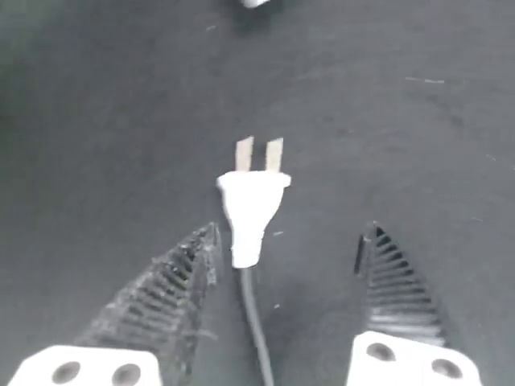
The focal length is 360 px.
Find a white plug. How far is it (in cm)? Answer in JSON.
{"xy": [251, 193], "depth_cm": 14.8}
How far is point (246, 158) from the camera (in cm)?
14.9
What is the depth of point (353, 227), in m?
0.16
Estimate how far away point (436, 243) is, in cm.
17.1
